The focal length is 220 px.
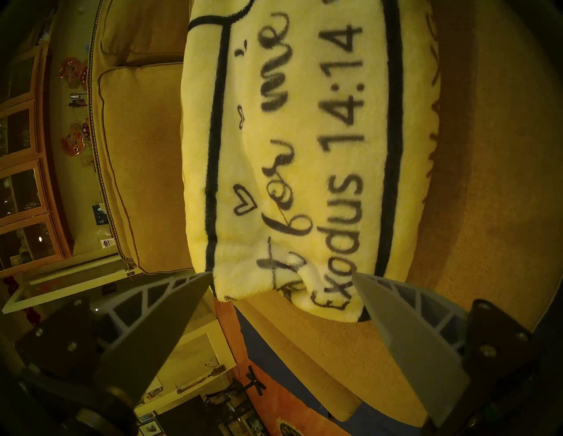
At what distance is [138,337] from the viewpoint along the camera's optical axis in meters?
0.062

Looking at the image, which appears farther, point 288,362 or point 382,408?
point 288,362

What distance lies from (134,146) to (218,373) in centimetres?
356.0

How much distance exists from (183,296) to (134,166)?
0.594 m

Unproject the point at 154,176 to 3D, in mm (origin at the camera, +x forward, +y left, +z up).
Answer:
(550, 344, 116)

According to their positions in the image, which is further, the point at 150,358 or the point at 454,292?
the point at 454,292

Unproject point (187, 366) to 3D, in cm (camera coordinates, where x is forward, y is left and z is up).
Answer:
(284.8, 138.8, -217.9)

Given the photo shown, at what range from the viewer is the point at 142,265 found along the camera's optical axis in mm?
671

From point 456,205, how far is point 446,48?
0.127 metres

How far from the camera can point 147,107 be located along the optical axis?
48.9cm

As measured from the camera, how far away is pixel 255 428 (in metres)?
3.024

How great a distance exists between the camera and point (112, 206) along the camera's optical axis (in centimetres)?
70.2

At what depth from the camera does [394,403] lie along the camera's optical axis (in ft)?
0.821

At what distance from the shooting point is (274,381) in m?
2.256

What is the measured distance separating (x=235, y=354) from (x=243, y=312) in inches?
117.13

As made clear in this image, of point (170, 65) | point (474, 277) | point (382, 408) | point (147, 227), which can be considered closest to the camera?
point (474, 277)

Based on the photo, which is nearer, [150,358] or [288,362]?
[150,358]

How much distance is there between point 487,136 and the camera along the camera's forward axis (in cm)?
13.0

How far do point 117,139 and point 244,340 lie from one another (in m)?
2.585

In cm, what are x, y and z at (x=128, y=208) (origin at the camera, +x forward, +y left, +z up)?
(58.6, 45.1, 2.9)

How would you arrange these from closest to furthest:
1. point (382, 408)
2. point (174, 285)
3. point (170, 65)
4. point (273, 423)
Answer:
point (174, 285) < point (382, 408) < point (170, 65) < point (273, 423)

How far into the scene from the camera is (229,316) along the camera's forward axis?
2.772 metres

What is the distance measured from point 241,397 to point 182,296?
4283 mm
